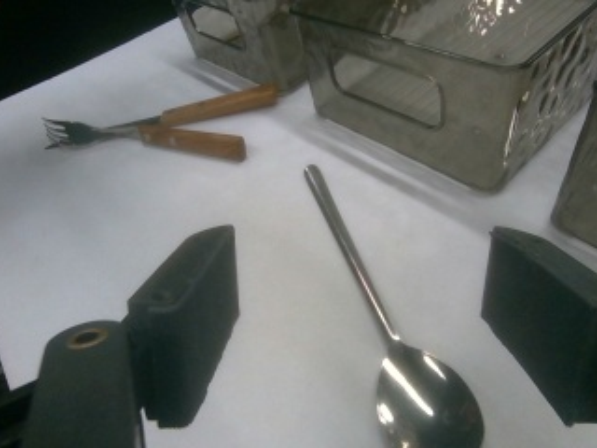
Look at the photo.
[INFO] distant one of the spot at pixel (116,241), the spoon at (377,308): the spot at pixel (116,241)
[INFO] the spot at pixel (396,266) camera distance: 0.203 m
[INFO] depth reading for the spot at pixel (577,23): 0.176 m
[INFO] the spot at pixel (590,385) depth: 0.067 m
